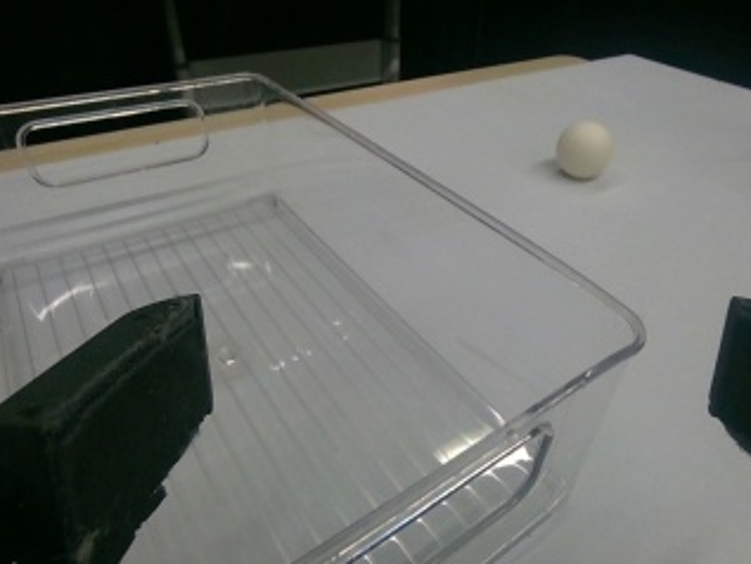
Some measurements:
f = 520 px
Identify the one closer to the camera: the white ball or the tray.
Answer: the tray
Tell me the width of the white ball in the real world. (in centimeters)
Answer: 3.8cm
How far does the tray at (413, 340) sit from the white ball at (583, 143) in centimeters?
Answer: 21.0cm
